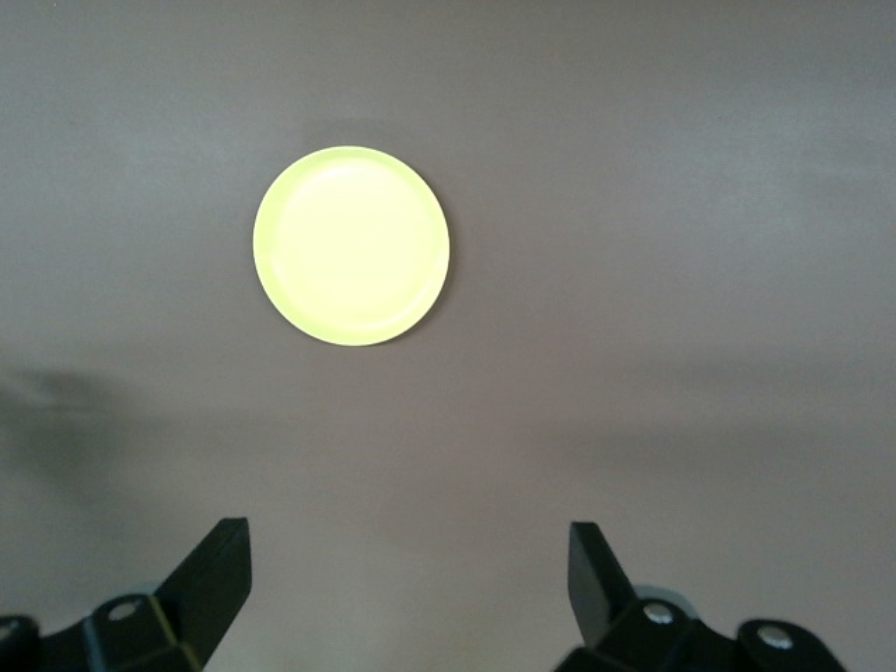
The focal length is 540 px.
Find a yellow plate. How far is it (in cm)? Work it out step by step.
Pixel: (350, 241)
Endpoints: (351, 147), (351, 345)
Size in the image = 345 - 147 = 198 px
True size ≈ 18.5 cm
Distance = focal length * true size / size in the image = 540 * 18.5 / 198 = 50.5 cm
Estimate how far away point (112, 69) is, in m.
0.500
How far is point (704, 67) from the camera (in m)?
0.486
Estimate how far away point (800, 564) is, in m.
0.575
